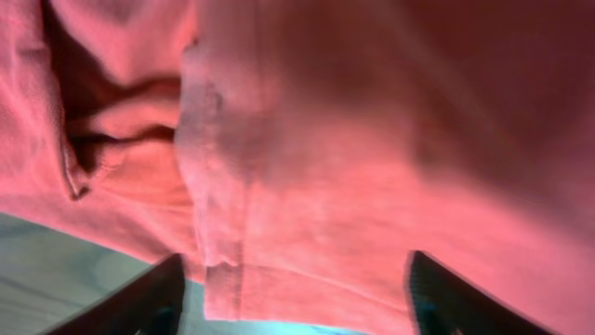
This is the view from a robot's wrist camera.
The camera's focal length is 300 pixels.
Query: Between the spot at (248, 251) and the spot at (401, 22), which is nearer the lens?
Result: the spot at (401, 22)
Query: what is distance of the spot at (171, 33) to the camera
Result: 115 millimetres
Query: What's the depth to the spot at (33, 213)?
Result: 183 millimetres
Query: How far is the spot at (266, 160) from me, looking through this camera?
Result: 126 millimetres
Query: Estimate, in the real 3D scene, the distance from the spot at (179, 33) to the spot at (266, 160).
Result: 59 millimetres
Query: For this image, determine the depth of the spot at (581, 26).
Result: 104 millimetres
Query: How far does the spot at (581, 26) sit from the spot at (401, 22)?
Result: 61 millimetres
